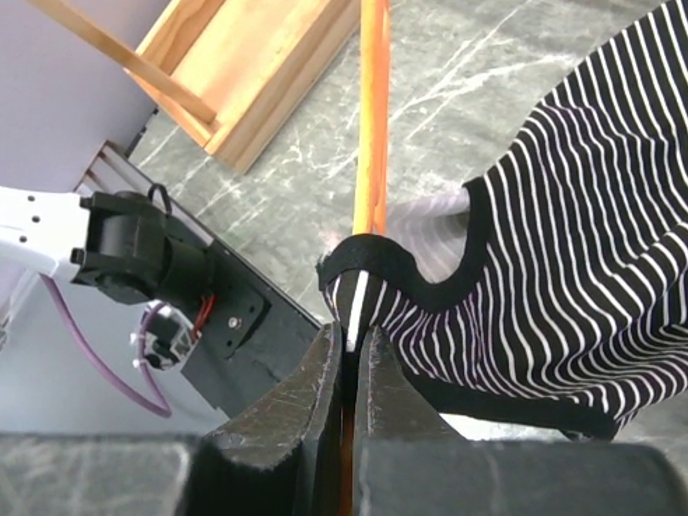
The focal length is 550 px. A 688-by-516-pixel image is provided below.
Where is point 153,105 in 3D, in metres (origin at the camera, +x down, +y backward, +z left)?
(-0.208, -0.769, 0.260)

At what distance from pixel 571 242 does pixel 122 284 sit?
361 millimetres

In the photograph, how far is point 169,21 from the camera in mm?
691

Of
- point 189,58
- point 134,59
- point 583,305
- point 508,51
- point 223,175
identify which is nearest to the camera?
point 583,305

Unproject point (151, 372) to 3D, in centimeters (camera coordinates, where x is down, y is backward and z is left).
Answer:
(12.1, -58.7, 20.2)

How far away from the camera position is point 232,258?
580mm

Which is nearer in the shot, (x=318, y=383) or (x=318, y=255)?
(x=318, y=383)

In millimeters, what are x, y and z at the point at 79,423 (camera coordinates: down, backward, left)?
(185, -624, 296)

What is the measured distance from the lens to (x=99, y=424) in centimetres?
60.5

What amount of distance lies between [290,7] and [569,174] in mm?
432

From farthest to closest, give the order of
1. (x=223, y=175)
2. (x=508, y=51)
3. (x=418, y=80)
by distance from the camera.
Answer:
(x=223, y=175)
(x=418, y=80)
(x=508, y=51)

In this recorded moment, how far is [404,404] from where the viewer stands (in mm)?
90

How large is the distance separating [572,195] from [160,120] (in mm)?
553

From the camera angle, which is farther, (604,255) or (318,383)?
(604,255)

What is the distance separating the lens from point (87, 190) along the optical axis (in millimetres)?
758

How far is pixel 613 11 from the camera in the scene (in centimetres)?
44.5

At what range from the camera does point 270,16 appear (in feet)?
2.17

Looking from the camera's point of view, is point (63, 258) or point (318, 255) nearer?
point (63, 258)

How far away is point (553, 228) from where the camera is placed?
1.129 feet

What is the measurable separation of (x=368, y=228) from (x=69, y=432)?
602mm

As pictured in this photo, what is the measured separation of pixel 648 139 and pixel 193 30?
22.51 inches

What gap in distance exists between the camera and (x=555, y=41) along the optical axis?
18.26 inches

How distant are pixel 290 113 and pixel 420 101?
0.500 ft
